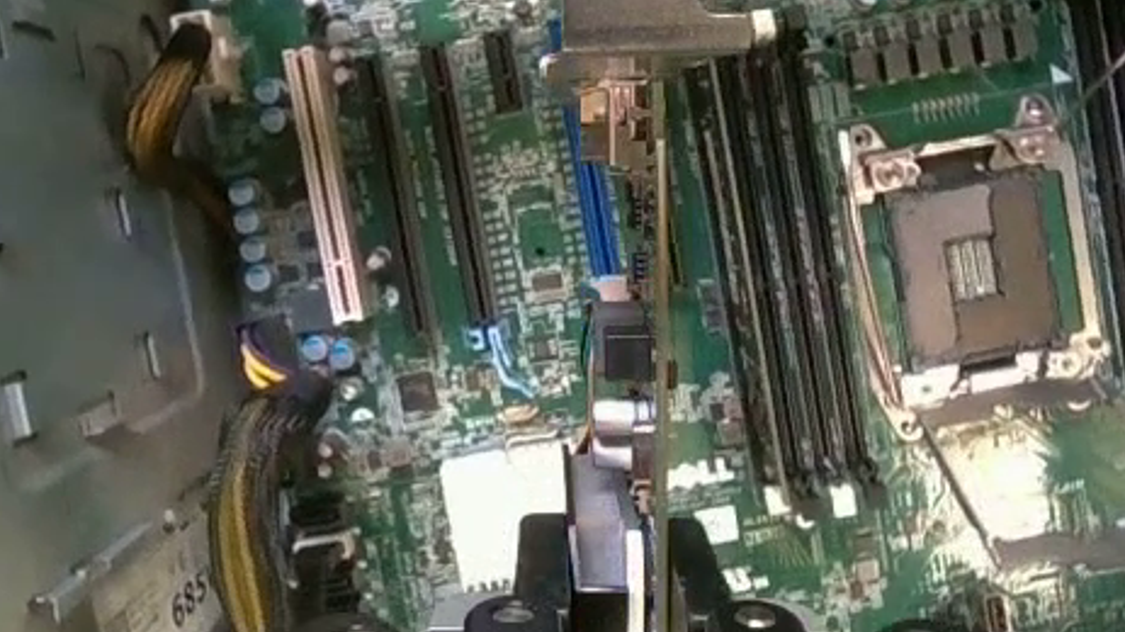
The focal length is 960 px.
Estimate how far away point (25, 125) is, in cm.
21.1
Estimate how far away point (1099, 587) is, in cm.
30.9
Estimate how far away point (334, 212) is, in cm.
29.3
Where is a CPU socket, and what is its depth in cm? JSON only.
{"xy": [970, 256], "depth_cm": 30.4}
